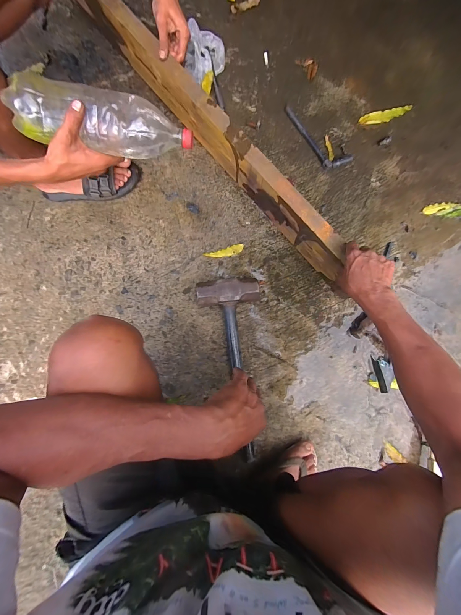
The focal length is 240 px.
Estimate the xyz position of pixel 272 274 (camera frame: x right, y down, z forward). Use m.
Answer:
(0.116, -0.092, 0.669)

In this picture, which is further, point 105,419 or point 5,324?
point 5,324

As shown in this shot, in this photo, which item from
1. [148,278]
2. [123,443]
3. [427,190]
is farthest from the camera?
[427,190]

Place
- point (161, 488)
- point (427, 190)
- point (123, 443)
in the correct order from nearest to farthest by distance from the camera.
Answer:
point (123, 443), point (161, 488), point (427, 190)

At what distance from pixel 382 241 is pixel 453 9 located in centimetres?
88.0

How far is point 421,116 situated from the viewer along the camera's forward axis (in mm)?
749

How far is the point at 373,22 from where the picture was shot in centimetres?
76.9

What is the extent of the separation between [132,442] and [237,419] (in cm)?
11.4

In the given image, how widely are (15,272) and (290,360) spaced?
77.8cm

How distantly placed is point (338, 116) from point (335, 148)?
11.0 centimetres

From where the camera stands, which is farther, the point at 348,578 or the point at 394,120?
the point at 394,120

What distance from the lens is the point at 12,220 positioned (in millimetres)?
667

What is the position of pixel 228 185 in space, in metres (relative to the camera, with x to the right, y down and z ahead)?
(-0.004, -0.349, 0.687)

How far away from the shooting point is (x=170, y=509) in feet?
1.090

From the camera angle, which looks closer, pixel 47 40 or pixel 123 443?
pixel 123 443

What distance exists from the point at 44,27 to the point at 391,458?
1.510m

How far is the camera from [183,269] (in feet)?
2.152

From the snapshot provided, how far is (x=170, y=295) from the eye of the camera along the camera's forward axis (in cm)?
64.4

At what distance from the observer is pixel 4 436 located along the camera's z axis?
224mm

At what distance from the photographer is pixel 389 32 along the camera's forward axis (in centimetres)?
77.3

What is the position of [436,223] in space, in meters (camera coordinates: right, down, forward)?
(0.612, -0.252, 0.718)

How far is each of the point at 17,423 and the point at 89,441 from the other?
0.230 feet

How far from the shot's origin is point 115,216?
0.660 meters
